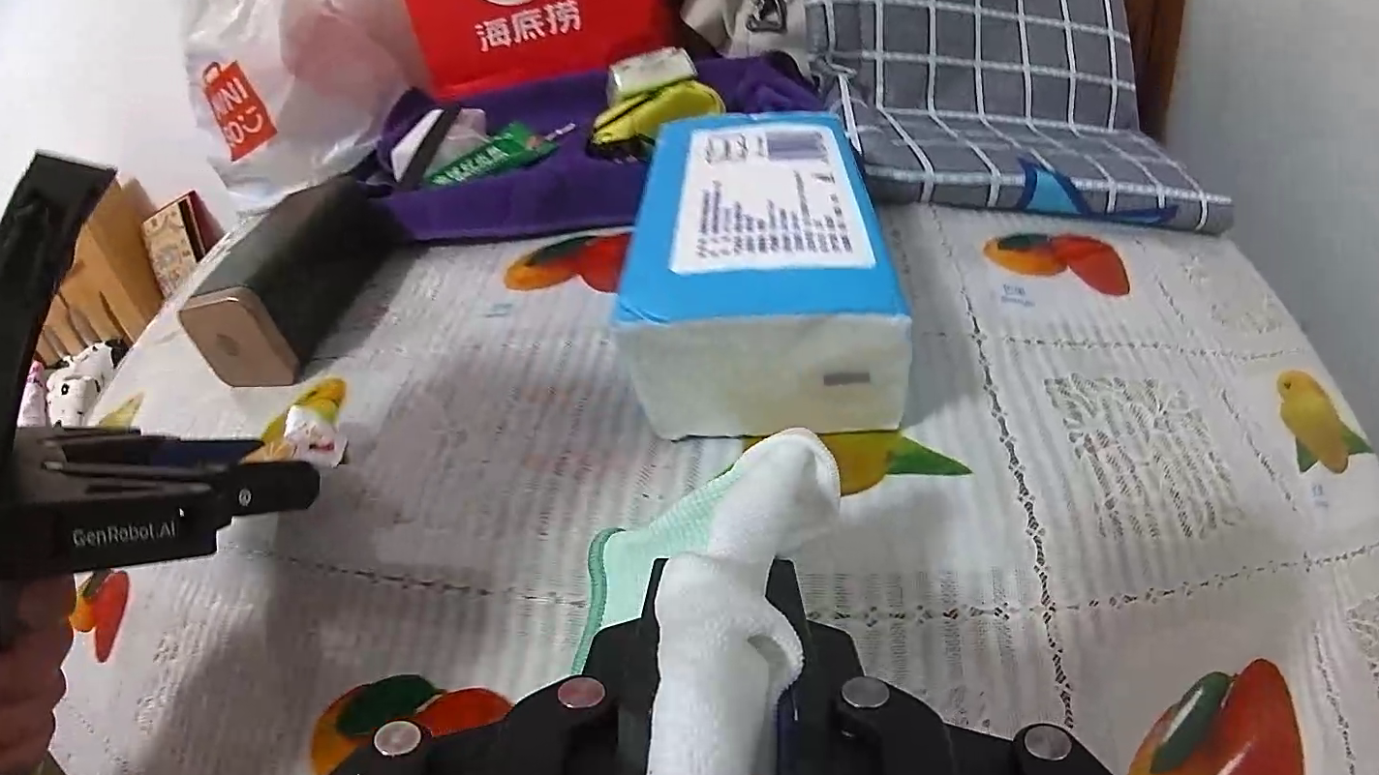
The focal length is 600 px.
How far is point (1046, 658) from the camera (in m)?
0.14
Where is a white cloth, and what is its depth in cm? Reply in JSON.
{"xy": [729, 652], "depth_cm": 8.2}
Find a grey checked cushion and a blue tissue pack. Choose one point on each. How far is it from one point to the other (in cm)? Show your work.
Grey checked cushion: at (965, 14), depth ≈ 32.7 cm
Blue tissue pack: at (761, 311), depth ≈ 16.7 cm
Offset in the image plane ≈ 30.8 cm
Depth offset = 32.7 − 16.7 = 16.0 cm
Straight-line distance = √(offset in the image plane² + depth offset²) = √(30.8² + 16.0²) = 34.7 cm
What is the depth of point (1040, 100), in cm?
35.3
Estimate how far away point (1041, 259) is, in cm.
26.3
